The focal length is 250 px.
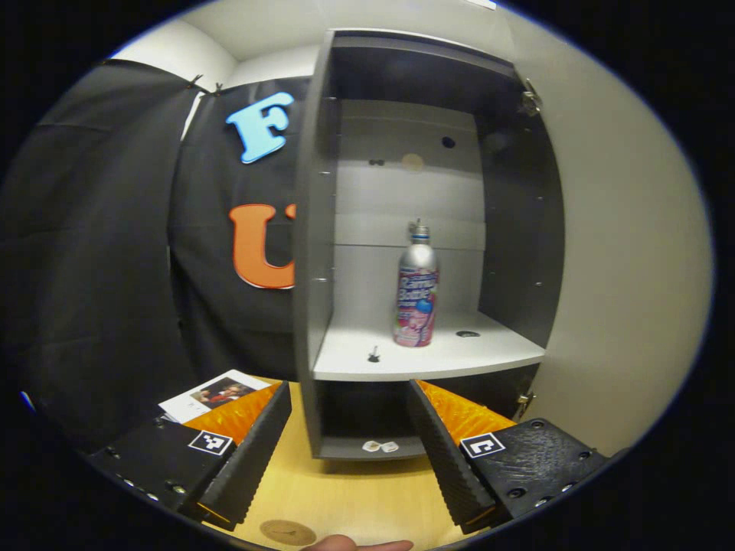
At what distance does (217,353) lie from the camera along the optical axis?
728 millimetres

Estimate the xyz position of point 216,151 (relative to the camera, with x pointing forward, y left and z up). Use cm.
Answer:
(66.2, 55.1, 52.5)

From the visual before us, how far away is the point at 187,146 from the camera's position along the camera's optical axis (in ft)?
1.992

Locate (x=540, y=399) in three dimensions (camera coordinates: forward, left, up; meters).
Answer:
(0.263, -0.275, -0.218)

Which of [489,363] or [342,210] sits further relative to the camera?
[342,210]

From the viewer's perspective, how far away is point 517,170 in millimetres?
370

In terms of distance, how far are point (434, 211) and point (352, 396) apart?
0.494 metres

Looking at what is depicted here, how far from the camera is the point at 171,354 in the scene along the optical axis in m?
0.613

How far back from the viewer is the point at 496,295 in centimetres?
47.1

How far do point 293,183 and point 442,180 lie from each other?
0.449 m

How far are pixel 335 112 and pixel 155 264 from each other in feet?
2.398

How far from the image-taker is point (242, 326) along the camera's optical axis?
2.309ft

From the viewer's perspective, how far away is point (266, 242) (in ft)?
2.239

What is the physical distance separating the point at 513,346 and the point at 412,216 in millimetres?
361

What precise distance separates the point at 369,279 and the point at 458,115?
0.556 m

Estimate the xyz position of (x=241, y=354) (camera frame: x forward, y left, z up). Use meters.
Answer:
(0.724, 0.433, -0.311)

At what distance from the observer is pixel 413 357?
306 mm

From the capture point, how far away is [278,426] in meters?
0.103

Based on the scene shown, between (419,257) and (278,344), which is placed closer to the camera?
(419,257)

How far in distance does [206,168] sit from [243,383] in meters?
0.803

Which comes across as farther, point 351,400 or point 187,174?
point 187,174

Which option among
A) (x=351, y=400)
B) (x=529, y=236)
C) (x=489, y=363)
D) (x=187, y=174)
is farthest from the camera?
(x=187, y=174)

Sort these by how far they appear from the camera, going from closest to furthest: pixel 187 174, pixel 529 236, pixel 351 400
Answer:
pixel 529 236, pixel 351 400, pixel 187 174
